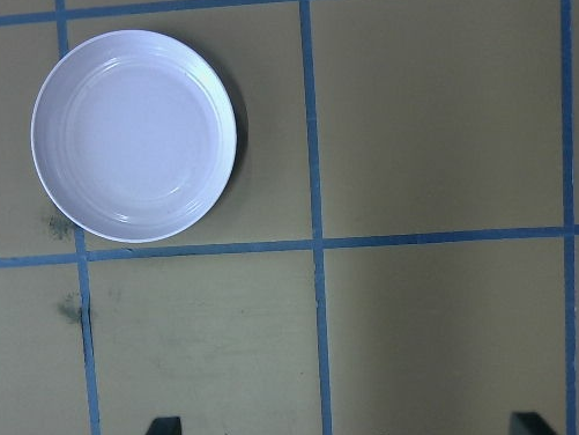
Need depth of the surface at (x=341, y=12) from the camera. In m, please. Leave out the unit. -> 0.514
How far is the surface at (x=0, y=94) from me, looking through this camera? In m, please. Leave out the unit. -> 0.547
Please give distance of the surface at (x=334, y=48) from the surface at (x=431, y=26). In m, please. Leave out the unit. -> 0.094
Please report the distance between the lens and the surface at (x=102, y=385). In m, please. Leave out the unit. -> 0.552
